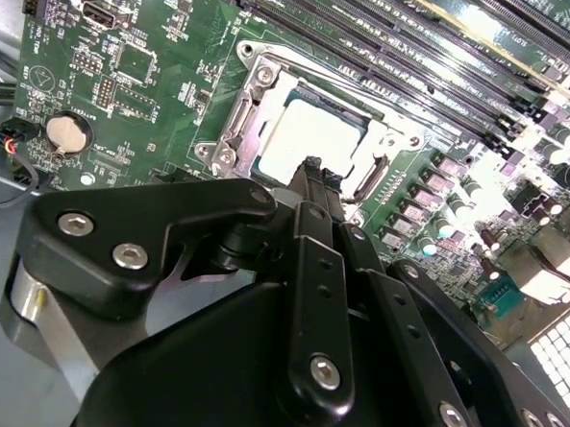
<question>Locate the pale silver square cpu with one point.</question>
<answer>(306, 133)</answer>
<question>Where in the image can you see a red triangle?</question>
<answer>The camera can't see the red triangle from here.</answer>
<question>How far is the spot at pixel (157, 118) to the spot at pixel (486, 87)? Answer in a sentence.</question>
<answer>The real-world distance between the spot at pixel (157, 118) and the spot at pixel (486, 87) is approximately 16.1 cm.</answer>
